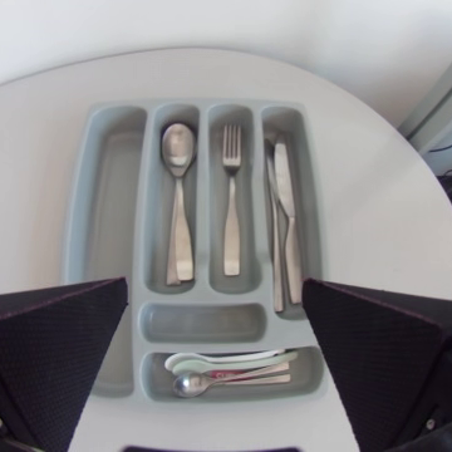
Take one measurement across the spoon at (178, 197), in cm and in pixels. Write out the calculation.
Real span ≈ 18.2 cm
Edge pixels: (178, 123), (178, 283)
Apparent span = 283 - 123 = 160 px
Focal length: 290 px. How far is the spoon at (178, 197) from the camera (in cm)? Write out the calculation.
Distance = focal length * real span / apparent span = 290 * 18.2 / 160 = 33.0 cm
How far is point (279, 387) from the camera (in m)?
0.264
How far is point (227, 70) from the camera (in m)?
0.440
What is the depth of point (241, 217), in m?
0.325
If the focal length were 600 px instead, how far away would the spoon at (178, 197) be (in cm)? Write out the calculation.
Distance = focal length * real span / apparent span = 600 * 18.2 / 160 = 68.2 cm
